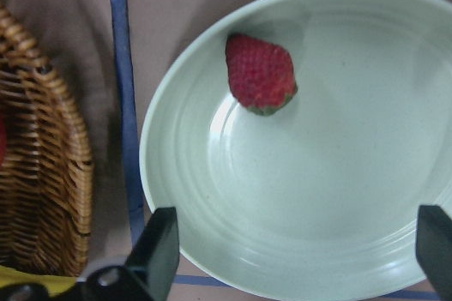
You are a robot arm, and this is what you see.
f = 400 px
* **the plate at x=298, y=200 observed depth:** 240 mm
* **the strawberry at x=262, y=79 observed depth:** 174 mm
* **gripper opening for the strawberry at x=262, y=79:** 29 mm
